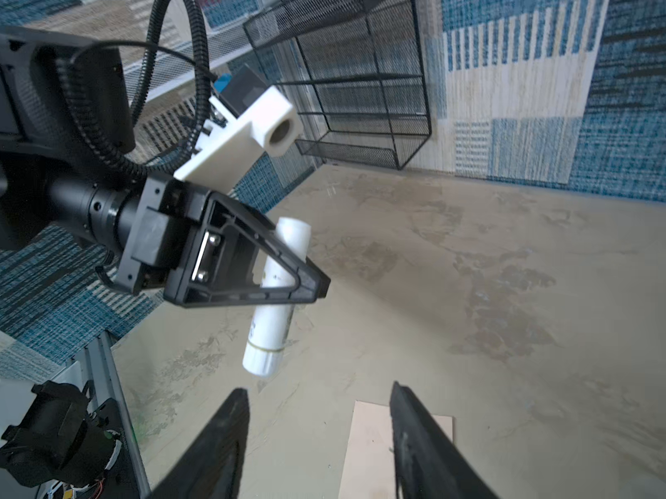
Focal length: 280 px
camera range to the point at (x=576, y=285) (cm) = 37.6
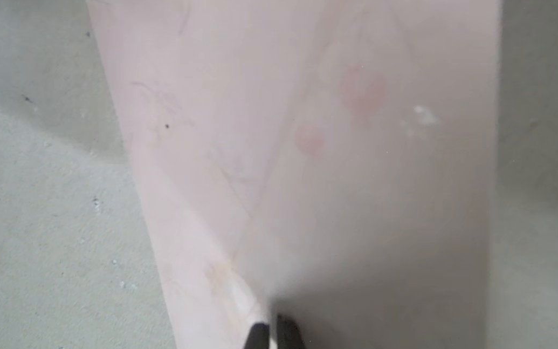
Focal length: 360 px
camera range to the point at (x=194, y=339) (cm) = 15.4
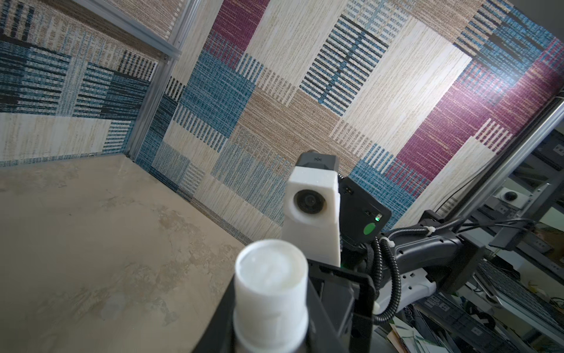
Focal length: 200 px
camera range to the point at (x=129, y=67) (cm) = 58.6
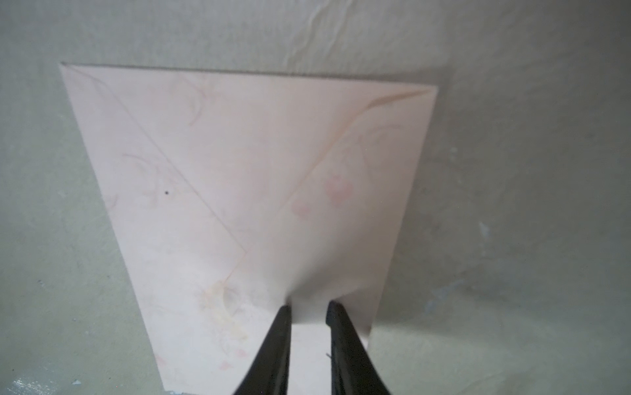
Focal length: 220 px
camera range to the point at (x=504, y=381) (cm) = 10.1
